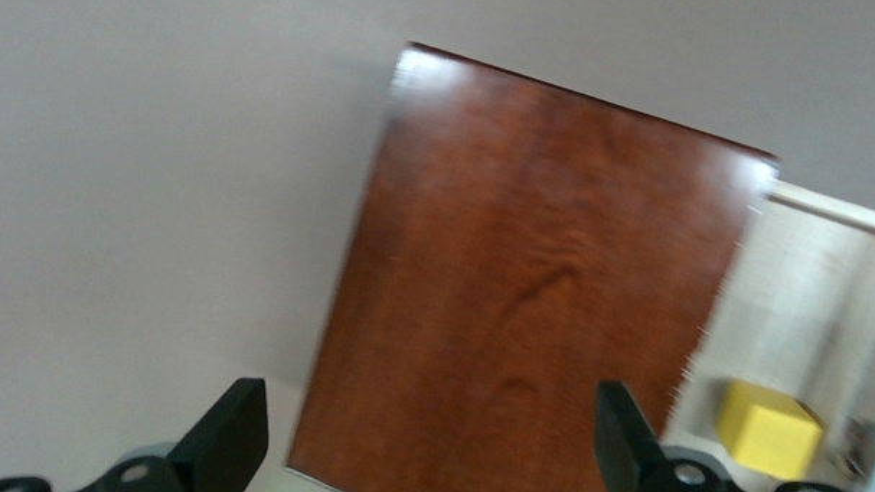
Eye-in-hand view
1. Tell me the along-axis distance from the gripper's tips to the yellow block at column 767, row 430. (in cm)
24.2 cm
2. Tell me whether the yellow block at column 767, row 430 is left or right of the end effector.
right
